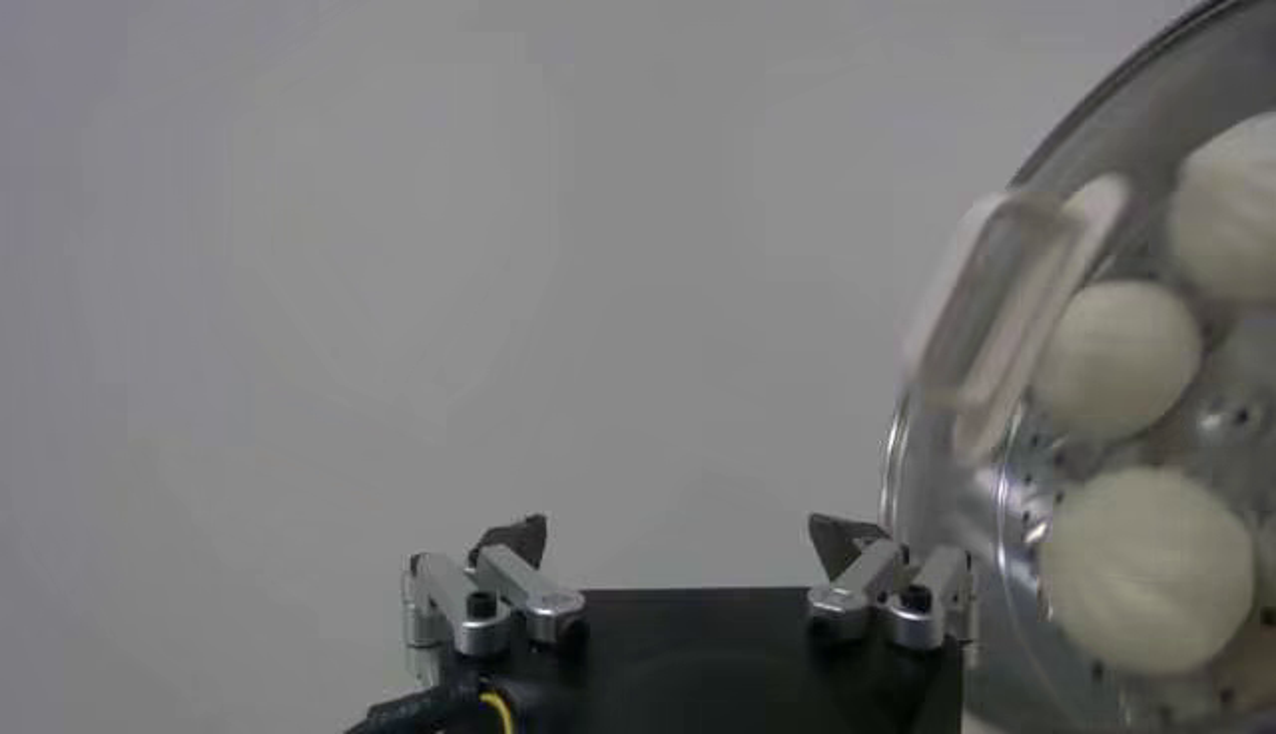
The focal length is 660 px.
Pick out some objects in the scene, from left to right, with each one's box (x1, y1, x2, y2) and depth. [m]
white steamed bun: [1033, 281, 1202, 439]; 0.292 m
white steamed bun: [1168, 114, 1276, 303]; 0.250 m

